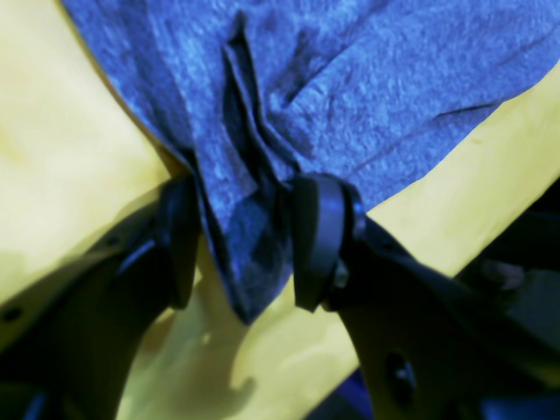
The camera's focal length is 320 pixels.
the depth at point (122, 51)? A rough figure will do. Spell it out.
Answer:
nine centimetres
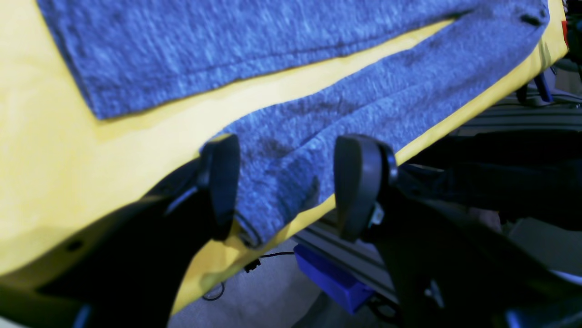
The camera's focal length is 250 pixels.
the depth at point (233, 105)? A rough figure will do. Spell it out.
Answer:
thirteen centimetres
